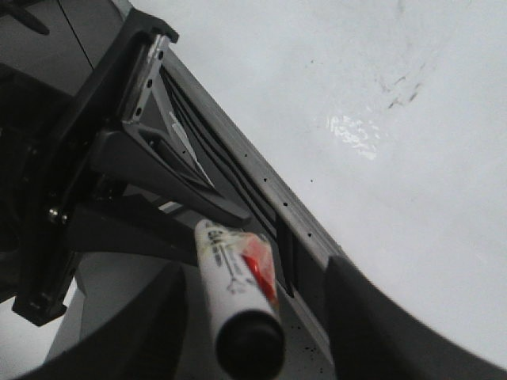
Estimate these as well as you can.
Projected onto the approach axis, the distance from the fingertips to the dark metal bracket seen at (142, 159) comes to 0.06 meters.
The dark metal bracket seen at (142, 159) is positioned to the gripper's left.
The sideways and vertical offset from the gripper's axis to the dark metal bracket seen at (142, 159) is 0.05 meters left and 0.02 meters up.
